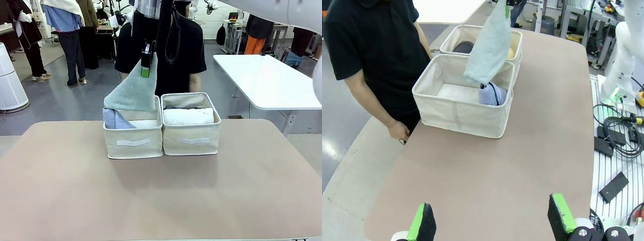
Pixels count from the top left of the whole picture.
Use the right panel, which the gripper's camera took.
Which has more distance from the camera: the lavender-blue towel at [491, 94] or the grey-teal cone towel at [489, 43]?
The lavender-blue towel, I'd say.

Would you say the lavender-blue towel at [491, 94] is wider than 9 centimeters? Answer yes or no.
no

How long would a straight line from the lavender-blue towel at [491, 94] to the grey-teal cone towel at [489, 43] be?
Roughly 136 millimeters in a straight line.

